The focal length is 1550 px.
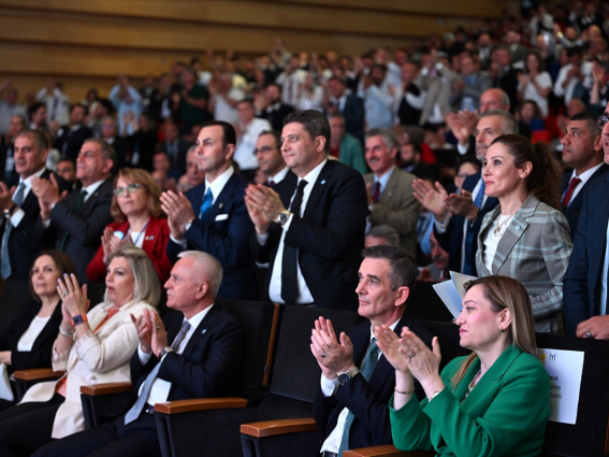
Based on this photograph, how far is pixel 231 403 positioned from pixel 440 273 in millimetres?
3035

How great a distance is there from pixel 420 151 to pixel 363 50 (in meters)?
16.4

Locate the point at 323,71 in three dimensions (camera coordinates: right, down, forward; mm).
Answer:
(277, -2246, 22205)

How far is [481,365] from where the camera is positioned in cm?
457

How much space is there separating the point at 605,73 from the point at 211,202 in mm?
6677

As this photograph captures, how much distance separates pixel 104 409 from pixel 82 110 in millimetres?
12660

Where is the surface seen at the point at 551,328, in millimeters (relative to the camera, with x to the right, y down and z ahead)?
(847, 343, 5321)

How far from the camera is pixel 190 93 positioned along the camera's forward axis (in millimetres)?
20804

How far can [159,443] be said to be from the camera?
19.4 ft

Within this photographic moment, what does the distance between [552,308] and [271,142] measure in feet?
15.9

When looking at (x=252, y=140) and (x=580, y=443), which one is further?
(x=252, y=140)

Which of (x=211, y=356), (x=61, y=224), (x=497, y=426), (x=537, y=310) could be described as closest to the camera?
(x=497, y=426)

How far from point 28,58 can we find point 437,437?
20292 millimetres

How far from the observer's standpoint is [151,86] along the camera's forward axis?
23.0 metres

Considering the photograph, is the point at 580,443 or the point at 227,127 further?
the point at 227,127

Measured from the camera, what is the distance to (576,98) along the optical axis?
1541 cm

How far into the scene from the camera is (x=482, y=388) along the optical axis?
4.38 metres

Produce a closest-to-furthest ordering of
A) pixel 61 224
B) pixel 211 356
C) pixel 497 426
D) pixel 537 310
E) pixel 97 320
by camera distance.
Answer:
pixel 497 426 → pixel 537 310 → pixel 211 356 → pixel 97 320 → pixel 61 224

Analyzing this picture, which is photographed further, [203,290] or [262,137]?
[262,137]

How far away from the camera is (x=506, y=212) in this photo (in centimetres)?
556

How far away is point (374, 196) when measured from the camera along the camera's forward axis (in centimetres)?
972

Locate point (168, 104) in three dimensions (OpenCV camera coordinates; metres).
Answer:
(-1.89, -1.71, 21.43)

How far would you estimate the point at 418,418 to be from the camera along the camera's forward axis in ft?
14.7
